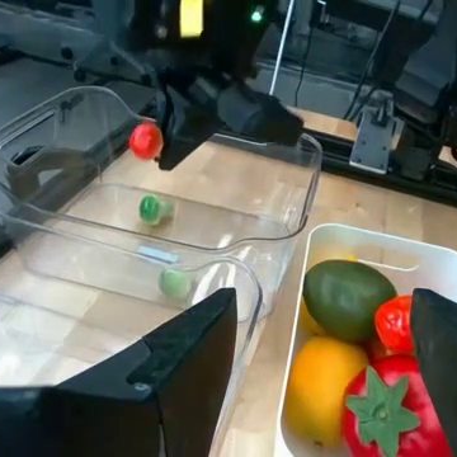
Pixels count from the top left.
1. If the red pepper located at (392, 316) stays put and the tiny green mushroom located at (155, 208) is nudged sideways toward it, is the tiny green mushroom located at (155, 208) nudged right or left?
right
2. If a second camera were placed far out along the first camera's view direction, facing back at it, which object would it see as more distant, the red pepper located at (392, 316) or the tiny green mushroom located at (155, 208)?
the red pepper
3. If this picture were rotated 90 degrees counterclockwise, which of the red pepper located at (392, 316) or the tiny green mushroom located at (155, 208) would be further left?
the tiny green mushroom
4. What sign is the red pepper located at (392, 316)'s horizontal offset from centre if leftward counts as positive, negative or positive?
negative
